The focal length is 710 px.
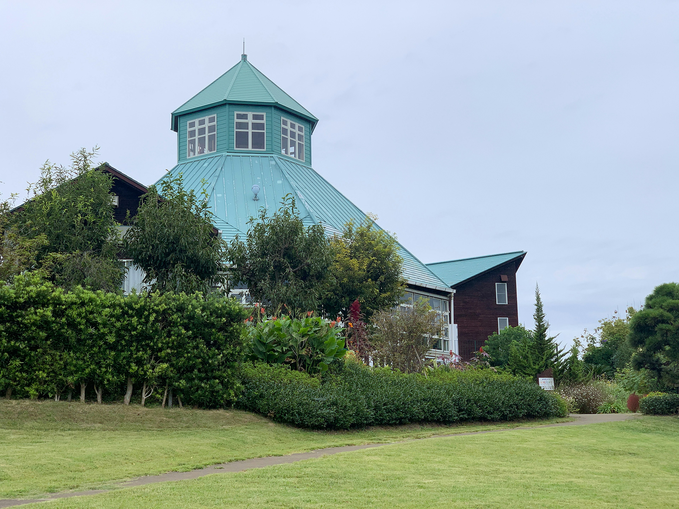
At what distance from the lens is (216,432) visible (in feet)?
42.5

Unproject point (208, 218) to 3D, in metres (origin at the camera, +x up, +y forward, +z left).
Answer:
(0.96, 19.05, 3.49)

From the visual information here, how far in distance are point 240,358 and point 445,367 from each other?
8.95 m

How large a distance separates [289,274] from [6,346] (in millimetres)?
10140

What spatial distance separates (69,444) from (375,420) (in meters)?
6.52

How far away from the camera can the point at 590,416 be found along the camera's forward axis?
70.5ft

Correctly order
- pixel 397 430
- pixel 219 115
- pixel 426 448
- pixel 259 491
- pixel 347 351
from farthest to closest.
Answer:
pixel 219 115 → pixel 347 351 → pixel 397 430 → pixel 426 448 → pixel 259 491

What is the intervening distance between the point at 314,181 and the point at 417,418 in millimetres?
21255

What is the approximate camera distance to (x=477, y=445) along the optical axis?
42.7 feet

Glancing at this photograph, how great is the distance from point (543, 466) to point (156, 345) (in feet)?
24.7

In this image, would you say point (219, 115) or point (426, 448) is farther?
point (219, 115)

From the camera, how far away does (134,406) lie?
13875mm

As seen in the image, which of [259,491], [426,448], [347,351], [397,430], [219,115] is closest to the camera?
[259,491]

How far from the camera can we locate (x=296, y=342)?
1666 centimetres

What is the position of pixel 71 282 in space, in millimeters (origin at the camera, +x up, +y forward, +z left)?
(-650, 16422, 6164)

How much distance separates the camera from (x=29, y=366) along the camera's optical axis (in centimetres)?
1327

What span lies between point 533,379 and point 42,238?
15035 mm

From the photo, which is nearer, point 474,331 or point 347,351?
point 347,351

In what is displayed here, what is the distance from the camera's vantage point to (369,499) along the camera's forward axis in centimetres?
788

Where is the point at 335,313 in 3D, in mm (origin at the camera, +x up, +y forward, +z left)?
(-2249, 27031, 151)

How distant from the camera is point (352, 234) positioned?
2831cm

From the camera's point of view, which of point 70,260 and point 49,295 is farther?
point 70,260

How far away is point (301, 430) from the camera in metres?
14.3
